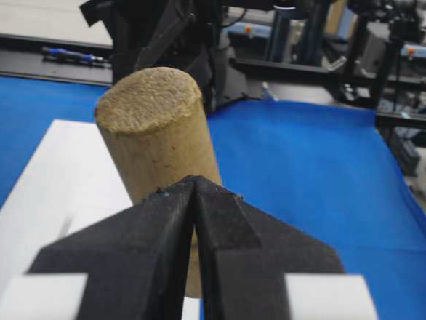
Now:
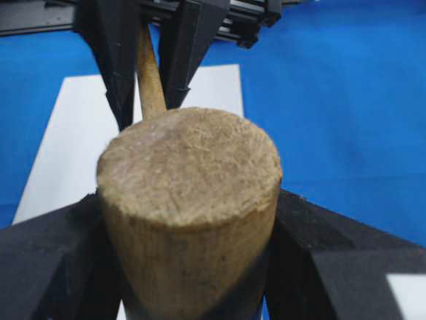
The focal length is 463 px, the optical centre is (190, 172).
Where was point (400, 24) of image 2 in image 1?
[339, 129]
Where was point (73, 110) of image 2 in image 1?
[57, 146]
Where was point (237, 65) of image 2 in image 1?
hidden
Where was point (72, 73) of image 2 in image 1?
[60, 116]
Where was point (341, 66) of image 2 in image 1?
[287, 152]
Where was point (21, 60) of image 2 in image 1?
[16, 98]
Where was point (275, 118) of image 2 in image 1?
[229, 182]
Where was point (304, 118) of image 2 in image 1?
[252, 186]
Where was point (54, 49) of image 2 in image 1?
[47, 96]
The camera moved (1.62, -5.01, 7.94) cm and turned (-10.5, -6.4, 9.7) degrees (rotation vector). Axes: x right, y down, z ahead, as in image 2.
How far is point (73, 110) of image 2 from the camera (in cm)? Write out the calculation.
Same point in image 1: (57, 146)
Lens distortion: small
Corrected for the turn = (57, 146) rotated by (10.5, 6.4, -9.7) degrees = (99, 80)
Shift in y = 80 − 110 = -30 px
Pixels from centre = 80 − 172 = -92 px
Depth = (focal length × move down − pixels from centre × move ahead) ÷ shift = (463 × (-5.01) − (-92) × 7.94) ÷ (-30) = (-2319.63 − (-730.48)) ÷ (-30) = -1589.15 ÷ (-30) = 53.0 cm
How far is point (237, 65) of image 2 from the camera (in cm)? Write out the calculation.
Same point in image 1: hidden, so can't triangulate
Estimated depth ≈ 56.3 cm
